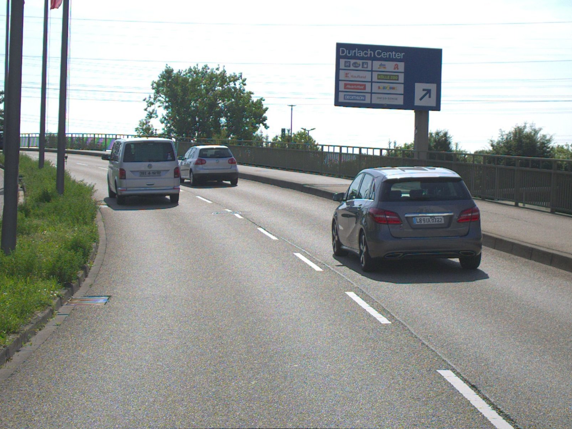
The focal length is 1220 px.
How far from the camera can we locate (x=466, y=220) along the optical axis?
17.1 metres

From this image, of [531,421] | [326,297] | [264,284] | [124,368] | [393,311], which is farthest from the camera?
[264,284]

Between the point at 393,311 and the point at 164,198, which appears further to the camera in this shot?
the point at 164,198

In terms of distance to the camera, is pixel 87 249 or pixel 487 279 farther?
pixel 87 249

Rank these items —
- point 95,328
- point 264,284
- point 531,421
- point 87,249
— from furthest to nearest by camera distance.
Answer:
point 87,249, point 264,284, point 95,328, point 531,421

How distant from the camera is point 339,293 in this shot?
618 inches

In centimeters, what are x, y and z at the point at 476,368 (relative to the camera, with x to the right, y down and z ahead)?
(157, 126, 1010)

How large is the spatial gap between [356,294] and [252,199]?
21857 millimetres

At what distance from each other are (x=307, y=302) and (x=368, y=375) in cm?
522

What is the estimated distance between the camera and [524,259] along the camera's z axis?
788 inches

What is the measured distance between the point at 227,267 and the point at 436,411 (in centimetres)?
1132

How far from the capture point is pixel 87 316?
44.0ft

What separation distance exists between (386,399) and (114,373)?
2.31 m

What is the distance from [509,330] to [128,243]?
42.7 ft

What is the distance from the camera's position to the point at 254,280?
17193mm

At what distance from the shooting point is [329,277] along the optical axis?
17.7 meters

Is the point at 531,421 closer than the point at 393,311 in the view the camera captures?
Yes

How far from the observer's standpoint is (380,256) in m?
17.3

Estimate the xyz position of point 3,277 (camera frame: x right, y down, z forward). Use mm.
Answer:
(-3330, 736, 14357)

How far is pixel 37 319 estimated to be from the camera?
38.0ft

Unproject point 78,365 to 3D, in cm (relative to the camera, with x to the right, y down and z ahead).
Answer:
(-170, 123, 1003)

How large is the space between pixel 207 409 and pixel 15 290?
598 cm

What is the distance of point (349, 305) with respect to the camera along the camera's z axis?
14.5 metres
